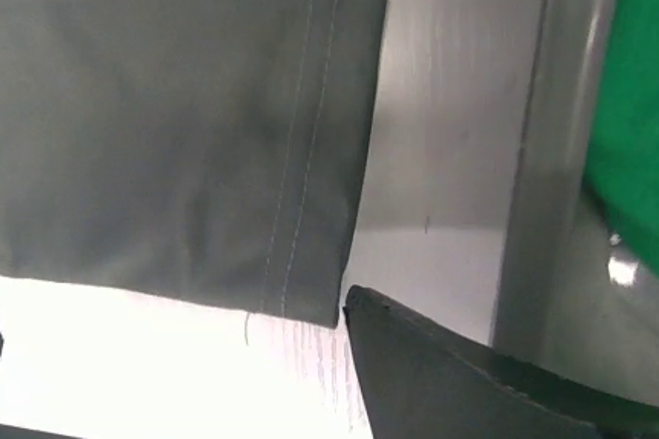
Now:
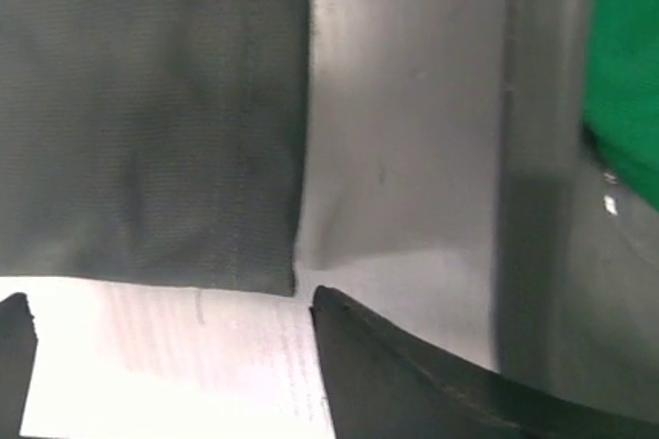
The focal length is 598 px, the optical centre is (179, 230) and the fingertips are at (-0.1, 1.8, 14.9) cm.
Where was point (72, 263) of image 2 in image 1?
[134, 277]
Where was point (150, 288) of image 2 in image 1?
[203, 308]
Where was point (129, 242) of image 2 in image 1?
[189, 263]
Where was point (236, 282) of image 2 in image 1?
[284, 310]
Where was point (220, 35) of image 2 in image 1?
[294, 88]
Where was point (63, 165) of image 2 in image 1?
[137, 188]
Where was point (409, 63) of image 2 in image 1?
[460, 127]
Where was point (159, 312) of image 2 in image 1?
[208, 333]
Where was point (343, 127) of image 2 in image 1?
[394, 179]
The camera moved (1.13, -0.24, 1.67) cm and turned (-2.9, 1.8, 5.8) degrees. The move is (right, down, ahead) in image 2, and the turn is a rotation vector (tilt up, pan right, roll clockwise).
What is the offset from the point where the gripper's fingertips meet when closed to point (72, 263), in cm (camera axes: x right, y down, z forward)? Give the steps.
Same point in image 1: (134, 277)
Lens distortion: small
Corrected for the turn = (134, 277) rotated by (2.9, -1.8, -5.8) degrees = (119, 252)
Disparity in x = 119 - 72 = 47 px
Pixels from centre = 119 - 179 = -60 px
Depth = (focal length · move right - pixels from centre · move ahead) / disparity = (598 · 1.13 - (-60) · 1.67) / 47 = (675.74 - (-100.2)) / 47 = 775.94 / 47 = 16.5 cm
Right of the camera = (x - centre x) · depth / focal length = (72 - 179) · 16.5 / 598 = -3.0 cm
Down from the camera = (y - centre y) · depth / focal length = (263 - 230) · 16.5 / 598 = 0.9 cm
Offset = (right, down, depth) - fingertips = (-3.0, 0.9, 16.5) - (-0.1, 1.8, 14.9) = (-2.9, -0.9, 1.6) cm
Would the fingertips close on that exact spot? no
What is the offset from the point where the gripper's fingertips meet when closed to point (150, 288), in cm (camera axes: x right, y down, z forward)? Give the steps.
Same point in image 1: (203, 308)
Lens distortion: small
Corrected for the turn = (203, 308) rotated by (2.9, -1.8, -5.8) degrees = (190, 276)
Disparity in x = 190 - 150 = 40 px
Pixels from centre = 190 - 179 = 11 px
Depth = (focal length · move right - pixels from centre · move ahead) / disparity = (598 · 1.13 - 11 · 1.67) / 40 = (675.74 - 18.37) / 40 = 657.37 / 40 = 16.4 cm
Right of the camera = (x - centre x) · depth / focal length = (150 - 179) · 16.4 / 598 = -0.8 cm
Down from the camera = (y - centre y) · depth / focal length = (288 - 230) · 16.4 / 598 = 1.6 cm
Offset = (right, down, depth) - fingertips = (-0.8, 1.6, 16.4) - (-0.1, 1.8, 14.9) = (-0.7, -0.2, 1.5) cm
Would the fingertips close on that exact spot? maybe
